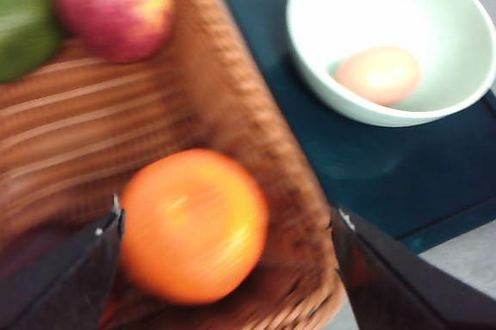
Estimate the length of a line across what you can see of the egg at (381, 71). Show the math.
True span: about 5.1 cm
Edges: (350, 56), (414, 88)
Span in the image = sqrt((414 - 350)^2 + (88 - 56)^2) = 72 px
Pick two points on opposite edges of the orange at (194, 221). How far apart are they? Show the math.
True span: about 7.6 cm
Edges: (194, 149), (194, 303)
Span in the image = 303 - 149 = 154 px
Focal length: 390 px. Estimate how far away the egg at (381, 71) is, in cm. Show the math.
Distance from the camera = focal length * true span / span in the image = 390 * 5.1 / 72 = 27.6 cm
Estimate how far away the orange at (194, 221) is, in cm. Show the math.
Distance from the camera = focal length * true span / span in the image = 390 * 7.6 / 154 = 19.2 cm
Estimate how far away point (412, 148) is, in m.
0.290
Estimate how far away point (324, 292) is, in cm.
18.3
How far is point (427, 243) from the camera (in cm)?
25.7
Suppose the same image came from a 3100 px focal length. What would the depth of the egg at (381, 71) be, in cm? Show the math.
Distance from the camera = focal length * true span / span in the image = 3100 * 5.1 / 72 = 219.6 cm
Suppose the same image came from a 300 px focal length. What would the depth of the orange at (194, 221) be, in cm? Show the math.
Distance from the camera = focal length * true span / span in the image = 300 * 7.6 / 154 = 14.8 cm
